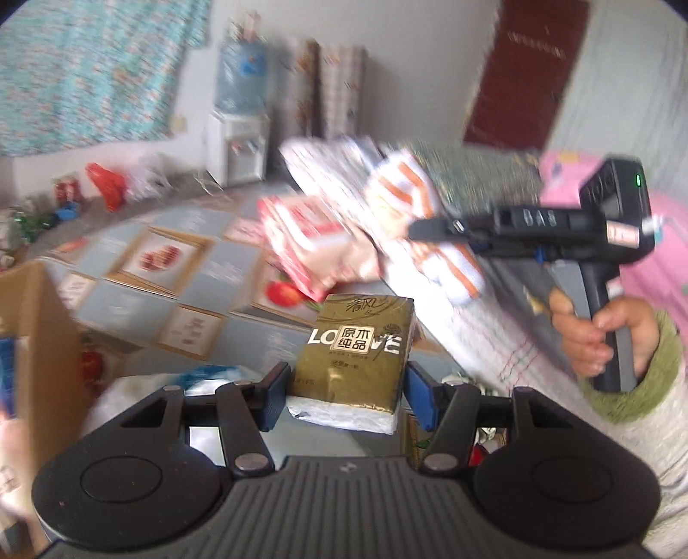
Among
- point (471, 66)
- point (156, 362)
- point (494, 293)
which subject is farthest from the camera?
point (471, 66)

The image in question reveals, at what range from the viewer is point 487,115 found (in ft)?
8.137

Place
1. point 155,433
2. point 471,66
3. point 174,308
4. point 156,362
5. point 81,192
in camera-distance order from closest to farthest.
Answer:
point 155,433, point 156,362, point 174,308, point 81,192, point 471,66

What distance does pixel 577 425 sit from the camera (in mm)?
66

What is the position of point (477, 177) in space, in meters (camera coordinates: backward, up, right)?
(-0.653, 0.264, 0.282)

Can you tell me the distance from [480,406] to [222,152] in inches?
67.39

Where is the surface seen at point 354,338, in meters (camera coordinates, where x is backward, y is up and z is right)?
(-0.145, -0.019, 0.002)

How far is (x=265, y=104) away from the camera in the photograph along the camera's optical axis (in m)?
1.442

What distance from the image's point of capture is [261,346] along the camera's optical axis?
0.346 m

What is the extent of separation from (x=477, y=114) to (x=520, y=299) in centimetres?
289.9

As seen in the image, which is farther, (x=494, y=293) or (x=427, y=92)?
(x=427, y=92)

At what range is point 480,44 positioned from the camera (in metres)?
2.067

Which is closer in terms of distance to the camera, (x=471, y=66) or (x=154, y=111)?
(x=154, y=111)

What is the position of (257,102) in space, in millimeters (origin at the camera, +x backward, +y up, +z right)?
(-1391, 984, -475)

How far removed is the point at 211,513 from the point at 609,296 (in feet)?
0.896

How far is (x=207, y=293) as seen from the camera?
1.266 ft

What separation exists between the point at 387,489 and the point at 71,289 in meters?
0.499

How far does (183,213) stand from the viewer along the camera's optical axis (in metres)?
0.508

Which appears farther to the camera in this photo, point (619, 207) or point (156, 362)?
point (156, 362)

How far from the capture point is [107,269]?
1.241 feet

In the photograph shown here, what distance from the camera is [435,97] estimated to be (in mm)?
2258

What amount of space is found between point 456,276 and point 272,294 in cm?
24.5

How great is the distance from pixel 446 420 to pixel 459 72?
3.011 meters
